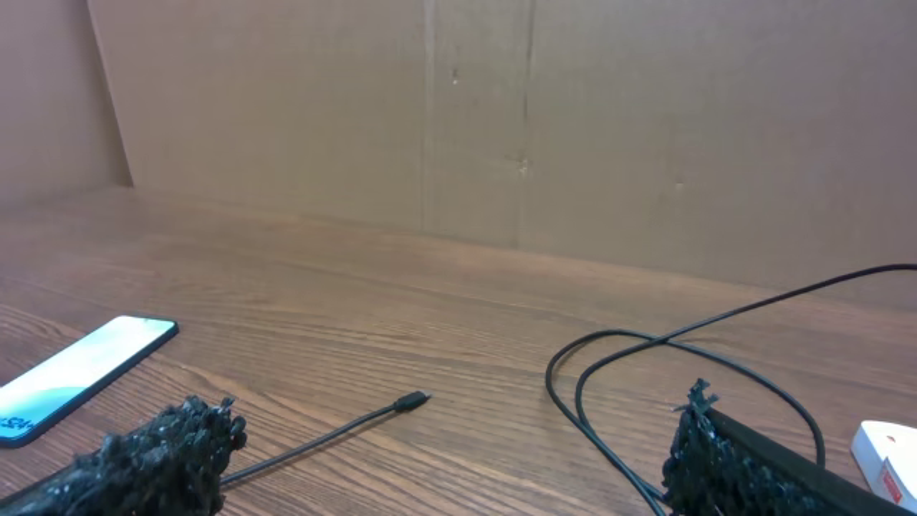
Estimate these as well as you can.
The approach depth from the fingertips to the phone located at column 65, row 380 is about 0.233 m.
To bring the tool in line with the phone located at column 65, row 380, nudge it left.
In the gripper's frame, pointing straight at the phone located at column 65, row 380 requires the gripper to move down.
